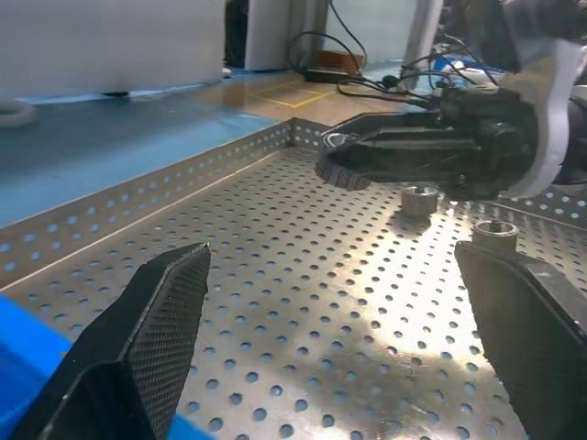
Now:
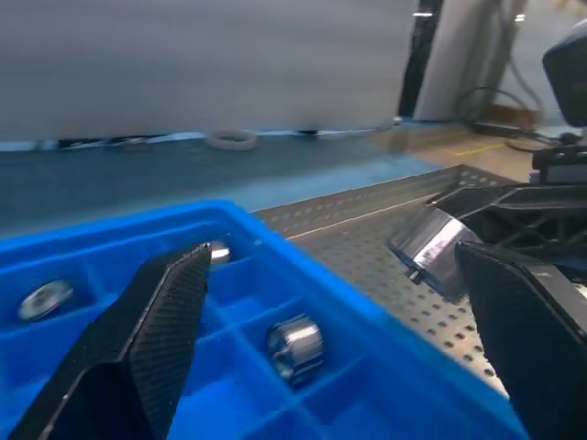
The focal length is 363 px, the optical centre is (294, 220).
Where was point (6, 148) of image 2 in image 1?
out of view
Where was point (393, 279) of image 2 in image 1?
[229, 281]
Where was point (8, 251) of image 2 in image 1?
out of view
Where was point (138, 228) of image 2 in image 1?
out of view
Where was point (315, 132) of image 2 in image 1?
[125, 94]
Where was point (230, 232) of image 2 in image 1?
out of view
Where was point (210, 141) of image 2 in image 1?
out of view
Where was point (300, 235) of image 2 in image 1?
[97, 244]
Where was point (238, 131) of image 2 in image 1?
[6, 100]
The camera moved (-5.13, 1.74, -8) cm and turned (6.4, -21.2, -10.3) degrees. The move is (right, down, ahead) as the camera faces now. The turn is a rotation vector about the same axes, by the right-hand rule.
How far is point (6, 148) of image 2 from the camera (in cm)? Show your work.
Match in image 1: out of view, so can't triangulate
Estimated depth ≈ 51.3 cm
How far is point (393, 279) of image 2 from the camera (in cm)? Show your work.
Match in image 1: (229, 281)
Lens distortion: small
Without the rotation = (229, 281) rotated by (-6.4, 21.2, 10.3) degrees = (350, 323)
Disparity in y = 323 − 279 = 44 px
Pixels from centre = 323 − 220 = 103 px
Depth = (focal length × move down − pixels from centre × move ahead) ÷ disparity = (363 × 1.74 − 103 × (-8)) ÷ 44 = (631.62 − (-824)) ÷ 44 = 1455.62 ÷ 44 = 33.1 cm
